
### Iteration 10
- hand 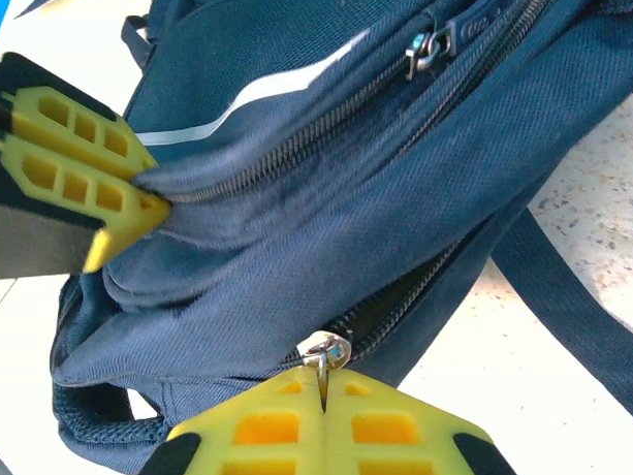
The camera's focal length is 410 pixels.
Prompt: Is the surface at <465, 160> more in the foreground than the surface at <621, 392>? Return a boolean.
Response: True

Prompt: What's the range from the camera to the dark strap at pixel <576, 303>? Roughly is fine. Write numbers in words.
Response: Seven inches.

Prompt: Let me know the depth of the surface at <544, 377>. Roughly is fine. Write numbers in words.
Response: Seven inches.


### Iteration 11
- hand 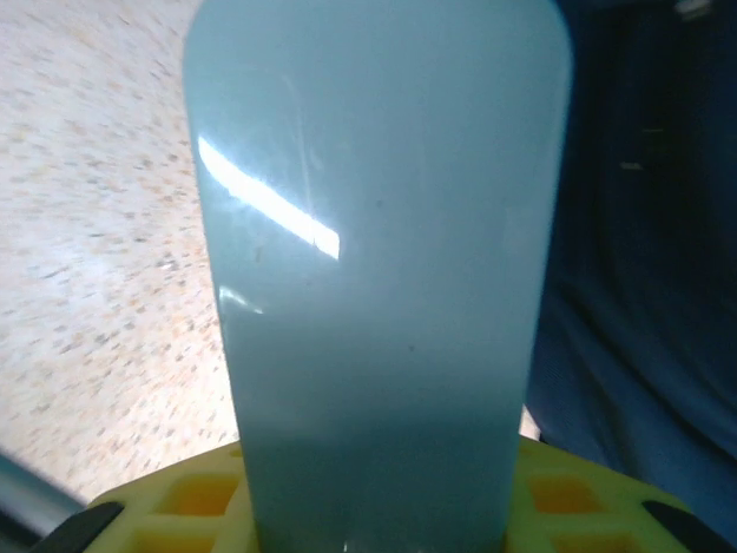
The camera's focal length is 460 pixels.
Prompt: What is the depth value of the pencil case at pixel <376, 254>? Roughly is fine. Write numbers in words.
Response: Two inches.

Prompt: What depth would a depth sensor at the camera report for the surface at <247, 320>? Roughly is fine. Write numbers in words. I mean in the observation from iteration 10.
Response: Four inches.

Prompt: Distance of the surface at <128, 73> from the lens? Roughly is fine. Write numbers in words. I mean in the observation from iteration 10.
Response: Fifteen inches.


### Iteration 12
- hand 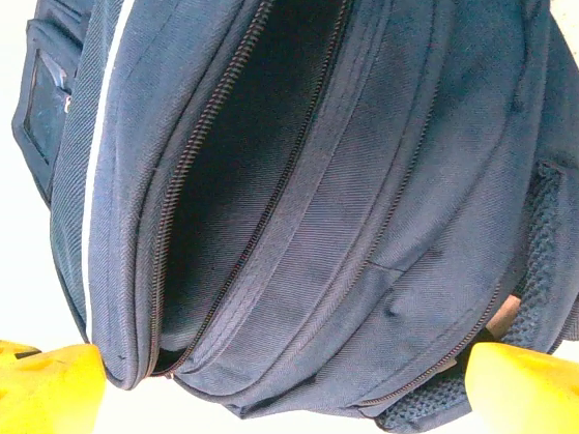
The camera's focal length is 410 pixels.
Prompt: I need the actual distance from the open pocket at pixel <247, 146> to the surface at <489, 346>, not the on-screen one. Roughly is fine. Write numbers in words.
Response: Four inches.

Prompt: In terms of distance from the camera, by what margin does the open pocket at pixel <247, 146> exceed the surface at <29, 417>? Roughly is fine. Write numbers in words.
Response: Three inches.

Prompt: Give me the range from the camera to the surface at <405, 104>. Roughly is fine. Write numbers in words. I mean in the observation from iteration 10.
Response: Four inches.

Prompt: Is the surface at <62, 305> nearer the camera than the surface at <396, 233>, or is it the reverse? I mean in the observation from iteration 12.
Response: The surface at <396, 233>.

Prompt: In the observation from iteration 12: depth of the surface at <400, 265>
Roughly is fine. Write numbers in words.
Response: Six inches.

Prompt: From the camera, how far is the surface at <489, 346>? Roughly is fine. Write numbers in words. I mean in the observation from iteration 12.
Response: Three inches.

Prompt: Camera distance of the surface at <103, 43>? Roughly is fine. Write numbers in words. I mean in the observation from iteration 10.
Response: Seventeen inches.

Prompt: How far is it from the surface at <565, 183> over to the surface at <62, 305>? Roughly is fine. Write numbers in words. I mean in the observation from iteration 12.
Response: Nineteen inches.

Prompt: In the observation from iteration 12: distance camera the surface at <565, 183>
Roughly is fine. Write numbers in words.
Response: Six inches.

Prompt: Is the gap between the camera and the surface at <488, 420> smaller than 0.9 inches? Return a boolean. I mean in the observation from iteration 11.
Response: False

